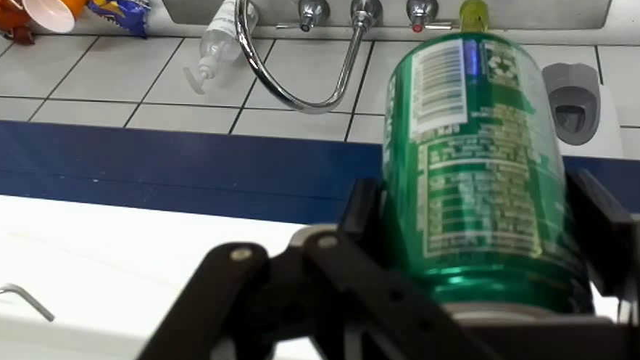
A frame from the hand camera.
how far between the spot at pixel [133, 273] and the spot at pixel [186, 191]
Give it in centimeters.
Answer: 12.3
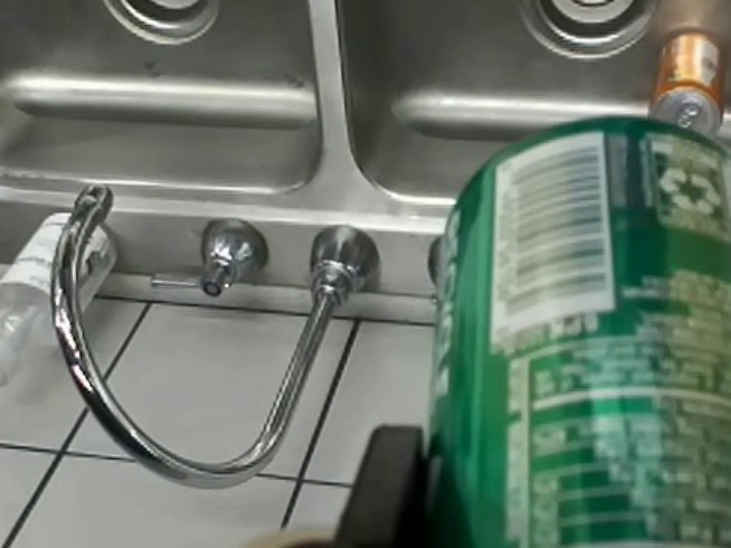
how far between the green can at [638, 415] and the spot at pixel [314, 387]
Give it in centimeters.
Answer: 82.3
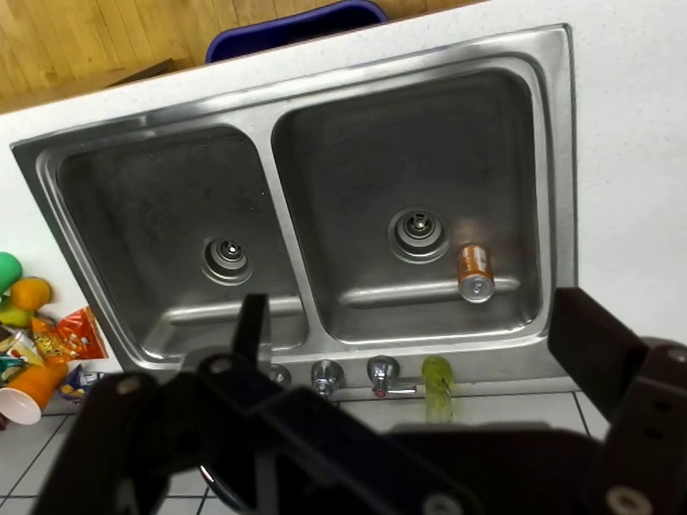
how far between the orange can at [475, 273] and the orange fruit at [31, 292]
Give it in centimeters.
Answer: 78.9
